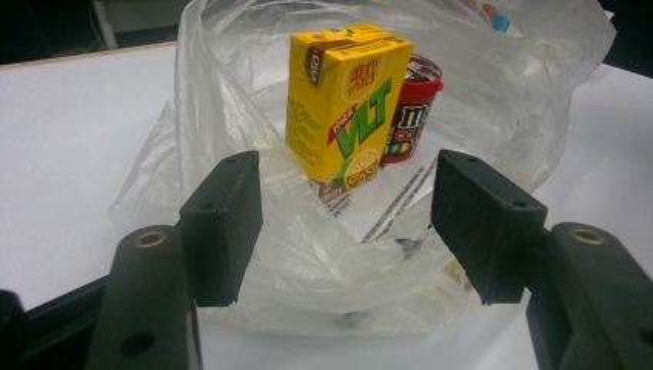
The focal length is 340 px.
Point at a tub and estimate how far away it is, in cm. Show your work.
Location: (413, 108)
Edges: (401, 161), (429, 60)
Size in pixels = √((429 − 401)² + (161 − 60)²) = 105 px
Actual size ≈ 8.2 cm
Depth = focal length × actual size ÷ size in pixels = 340 × 8.2 ÷ 105 = 26.6 cm
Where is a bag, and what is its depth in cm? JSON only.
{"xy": [231, 93], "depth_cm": 14.3}
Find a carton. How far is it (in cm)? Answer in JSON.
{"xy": [347, 116], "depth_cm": 19.8}
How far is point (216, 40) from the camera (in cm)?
24.3
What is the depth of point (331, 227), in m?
0.168
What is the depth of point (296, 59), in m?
0.185
